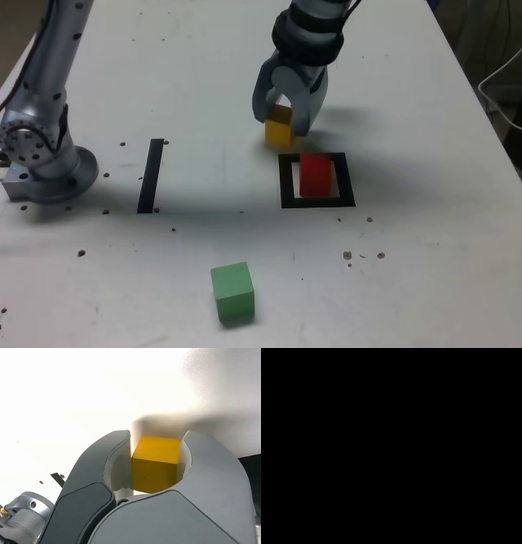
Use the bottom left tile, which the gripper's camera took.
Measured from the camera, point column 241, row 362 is 4.5 in away.
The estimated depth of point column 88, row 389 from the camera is 6.5 in.
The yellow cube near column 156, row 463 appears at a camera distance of 4.8 in.
